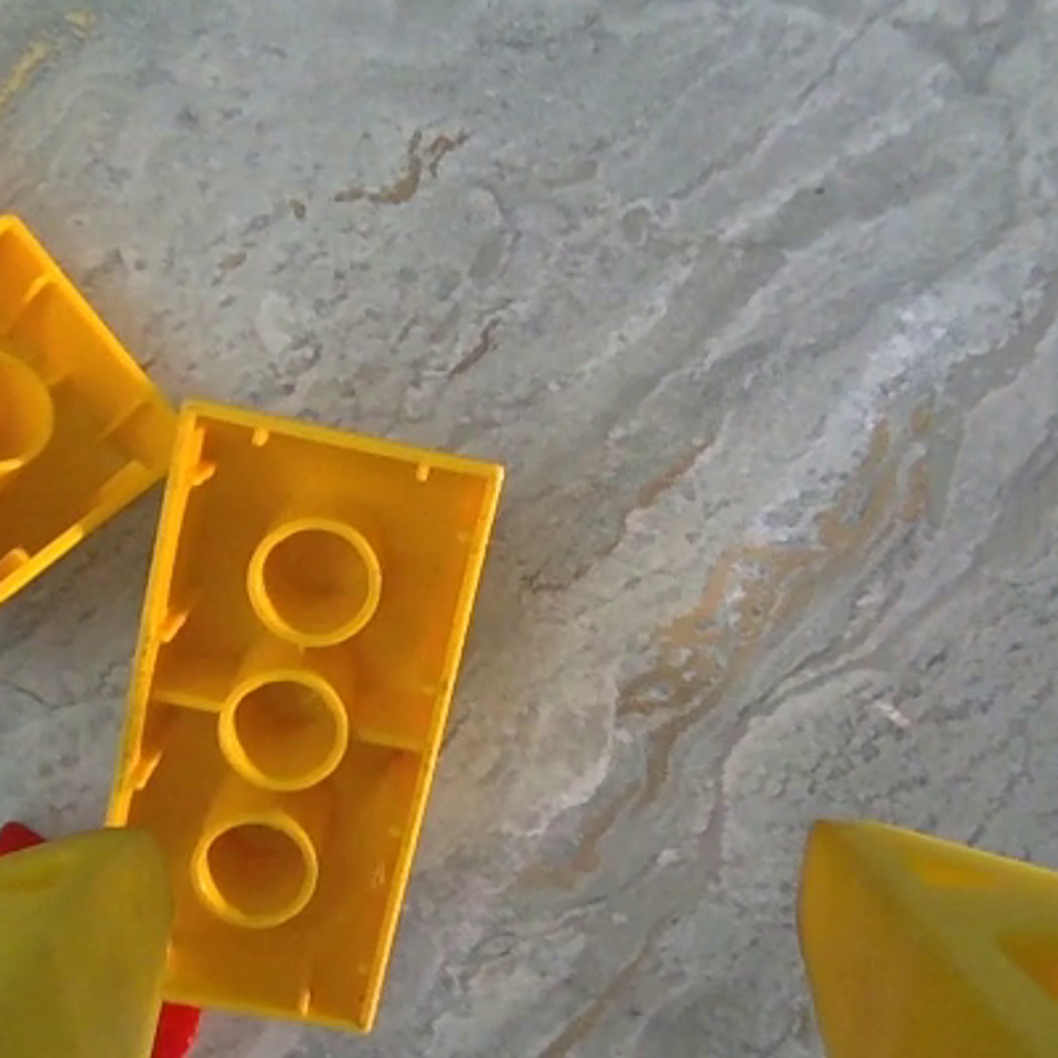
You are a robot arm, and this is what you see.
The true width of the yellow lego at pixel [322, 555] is 3 cm.
